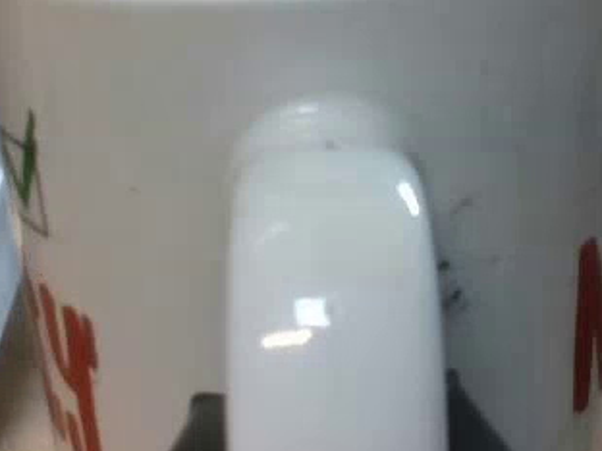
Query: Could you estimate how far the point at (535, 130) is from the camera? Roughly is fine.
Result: 13 cm
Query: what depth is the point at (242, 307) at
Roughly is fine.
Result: 9 cm
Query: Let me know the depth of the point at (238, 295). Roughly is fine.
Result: 9 cm
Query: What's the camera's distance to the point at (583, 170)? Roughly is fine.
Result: 14 cm
